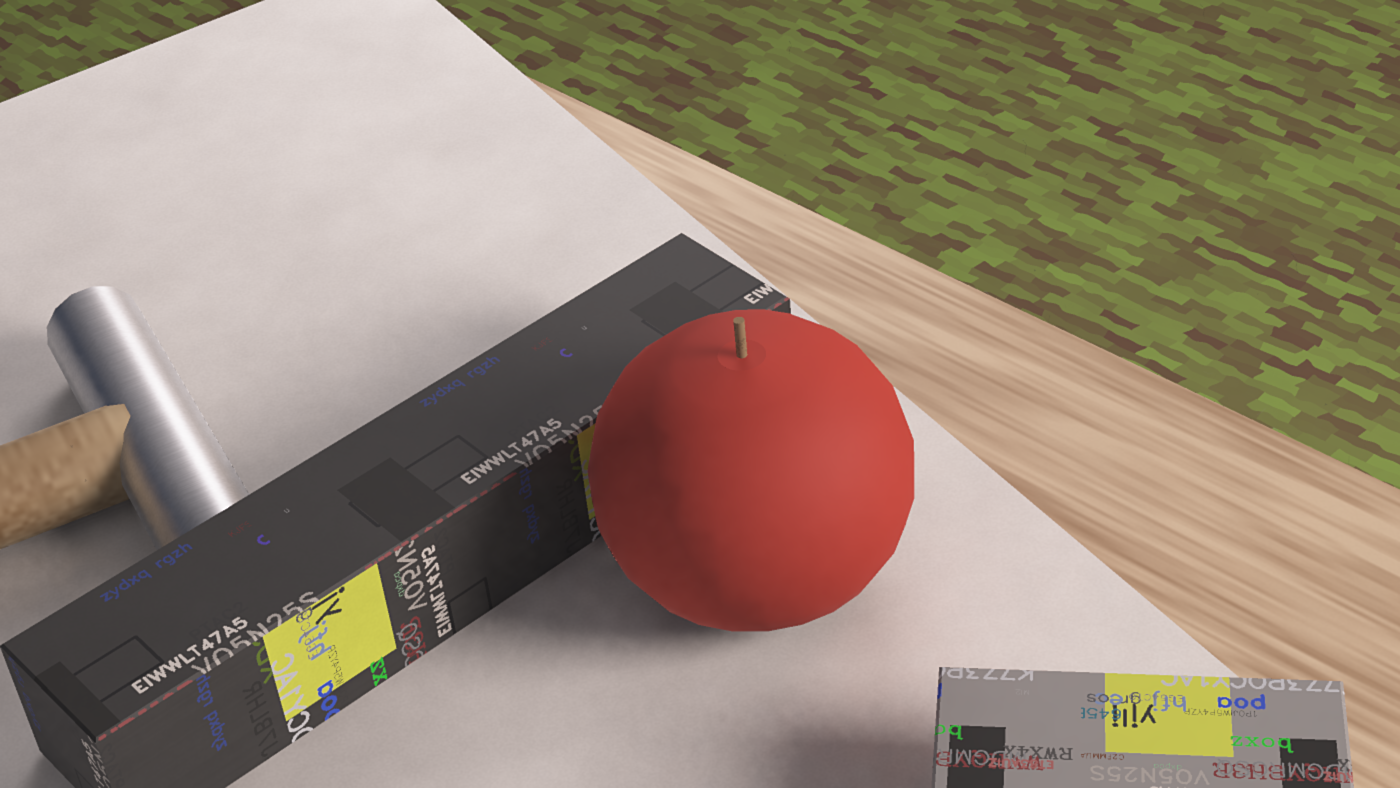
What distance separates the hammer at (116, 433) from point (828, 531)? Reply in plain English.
I'd say 19.7 centimeters.
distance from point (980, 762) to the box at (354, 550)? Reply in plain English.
approx 15.4 centimeters
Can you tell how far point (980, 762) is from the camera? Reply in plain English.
52.0 centimeters from the camera.
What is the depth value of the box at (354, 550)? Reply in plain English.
56.8 centimeters from the camera.
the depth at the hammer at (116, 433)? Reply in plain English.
The hammer at (116, 433) sits about 62.8 centimeters away.
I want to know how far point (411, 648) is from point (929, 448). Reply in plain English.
Best guess: 14.5 centimeters.
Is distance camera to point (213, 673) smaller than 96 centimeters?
Yes.
